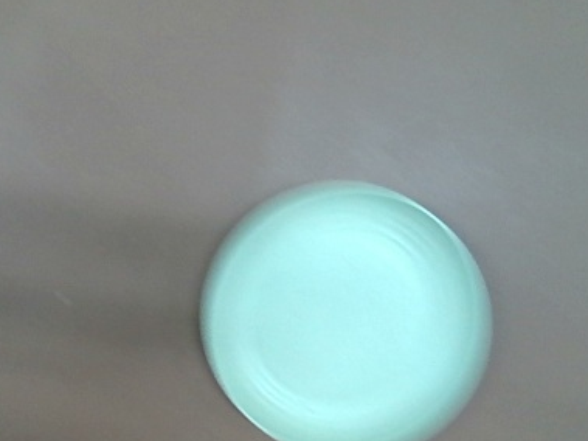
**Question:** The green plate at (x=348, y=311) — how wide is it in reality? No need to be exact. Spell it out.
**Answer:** ten inches

